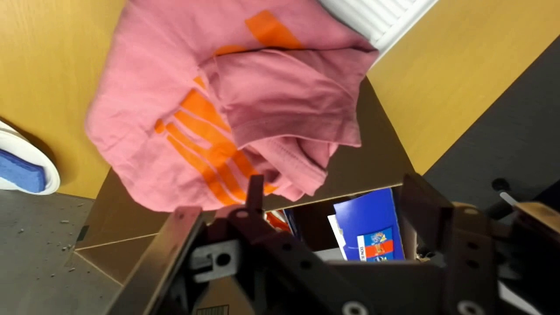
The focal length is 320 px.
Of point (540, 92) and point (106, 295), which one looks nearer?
point (106, 295)

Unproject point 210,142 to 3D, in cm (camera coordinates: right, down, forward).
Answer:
(-5.5, -1.2, 25.7)

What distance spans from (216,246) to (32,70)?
606mm

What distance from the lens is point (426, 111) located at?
0.623 m

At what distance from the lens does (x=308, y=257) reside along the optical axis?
0.089 m

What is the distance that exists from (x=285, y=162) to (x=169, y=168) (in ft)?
0.364

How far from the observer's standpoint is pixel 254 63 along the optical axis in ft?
0.707

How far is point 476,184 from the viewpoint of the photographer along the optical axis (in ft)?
5.986

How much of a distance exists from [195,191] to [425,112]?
1.686ft

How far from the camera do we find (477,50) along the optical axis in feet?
1.766

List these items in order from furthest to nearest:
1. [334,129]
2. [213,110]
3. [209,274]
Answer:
1. [213,110]
2. [334,129]
3. [209,274]

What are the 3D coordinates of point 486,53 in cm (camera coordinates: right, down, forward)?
(35.1, -17.7, 54.4)

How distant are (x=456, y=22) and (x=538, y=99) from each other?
4.339ft

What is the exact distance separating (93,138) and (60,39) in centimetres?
32.4

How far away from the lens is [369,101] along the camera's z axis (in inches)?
18.65

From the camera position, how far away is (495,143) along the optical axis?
1.632 metres

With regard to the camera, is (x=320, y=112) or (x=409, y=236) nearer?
(x=320, y=112)

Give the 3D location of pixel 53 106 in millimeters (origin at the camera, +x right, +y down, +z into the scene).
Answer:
(-416, -94, 590)

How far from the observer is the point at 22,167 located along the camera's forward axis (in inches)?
25.79

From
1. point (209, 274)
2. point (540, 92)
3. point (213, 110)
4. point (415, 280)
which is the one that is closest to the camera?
point (415, 280)

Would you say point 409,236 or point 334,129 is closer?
point 334,129

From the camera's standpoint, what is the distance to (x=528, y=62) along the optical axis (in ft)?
1.826

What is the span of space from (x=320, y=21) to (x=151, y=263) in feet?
0.584
